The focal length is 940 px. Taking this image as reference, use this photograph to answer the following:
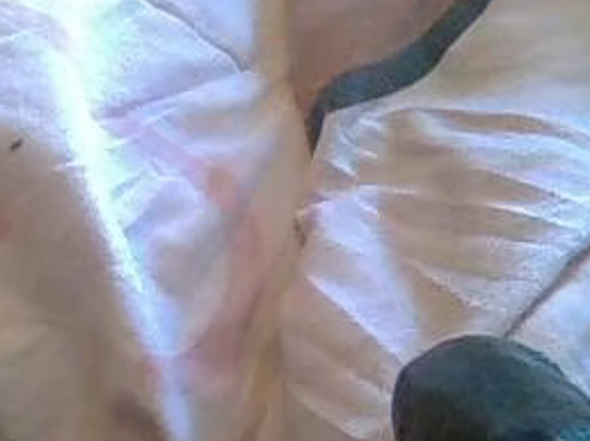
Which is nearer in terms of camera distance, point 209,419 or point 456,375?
point 456,375

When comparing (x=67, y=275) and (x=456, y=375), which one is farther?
(x=67, y=275)

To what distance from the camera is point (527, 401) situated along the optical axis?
0.085 metres

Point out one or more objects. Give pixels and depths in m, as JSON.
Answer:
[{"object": "quilt", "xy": [76, 124], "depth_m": 0.247}]

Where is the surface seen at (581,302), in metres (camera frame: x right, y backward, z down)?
(0.059, -0.206, 0.018)

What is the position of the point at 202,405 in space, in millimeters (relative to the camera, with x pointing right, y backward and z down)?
(-23, -227, 46)

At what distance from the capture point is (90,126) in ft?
0.820

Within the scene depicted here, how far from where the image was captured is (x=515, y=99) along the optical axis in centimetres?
24.7

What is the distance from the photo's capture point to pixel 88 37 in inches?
10.64

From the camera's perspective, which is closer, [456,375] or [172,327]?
[456,375]

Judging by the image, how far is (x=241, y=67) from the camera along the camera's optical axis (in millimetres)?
281

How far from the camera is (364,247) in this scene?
228 millimetres

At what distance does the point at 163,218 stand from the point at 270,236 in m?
0.029

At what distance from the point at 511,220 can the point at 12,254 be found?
12.2 cm

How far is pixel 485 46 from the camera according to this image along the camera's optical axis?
0.861ft

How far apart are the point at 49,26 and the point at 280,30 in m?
0.071

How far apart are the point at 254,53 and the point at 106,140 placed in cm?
5.9

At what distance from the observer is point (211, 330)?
23.3 cm
